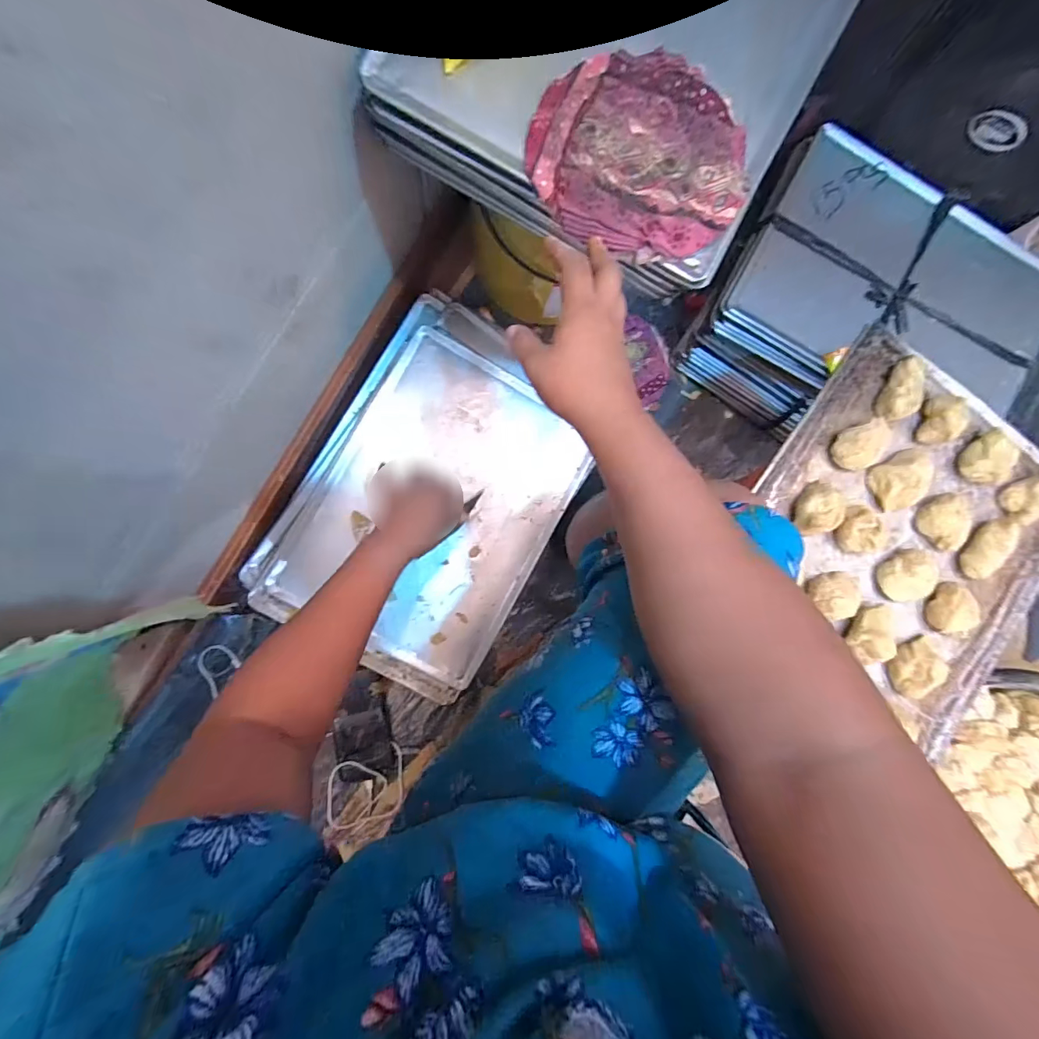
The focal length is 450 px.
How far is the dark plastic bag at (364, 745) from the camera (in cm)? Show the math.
Opposite edges: (363, 711), (363, 781)
Physical size ≈ 11.3 cm
Size in the image = 781 − 711 = 70 px
Depth = focal length × physical size / size in the image = 450 × 11.3 / 70 = 72.6 cm
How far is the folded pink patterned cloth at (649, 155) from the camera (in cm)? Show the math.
Opposite edges: (523, 155), (745, 155)
Physical size ≈ 18.0 cm
Size in the image = 745 − 523 = 222 px
Depth = focal length × physical size / size in the image = 450 × 18.0 / 222 = 36.5 cm
